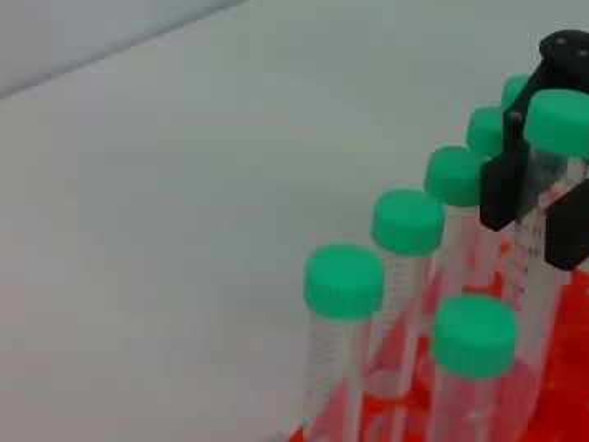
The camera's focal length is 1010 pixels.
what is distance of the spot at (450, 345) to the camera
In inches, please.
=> about 9.7 inches
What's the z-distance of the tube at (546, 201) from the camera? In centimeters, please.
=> about 29.0 centimeters
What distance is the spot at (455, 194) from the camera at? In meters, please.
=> about 0.316 meters
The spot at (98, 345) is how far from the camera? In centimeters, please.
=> about 41.8 centimeters
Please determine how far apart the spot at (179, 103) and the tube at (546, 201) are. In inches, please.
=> about 14.1 inches
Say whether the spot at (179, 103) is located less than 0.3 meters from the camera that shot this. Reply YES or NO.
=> NO
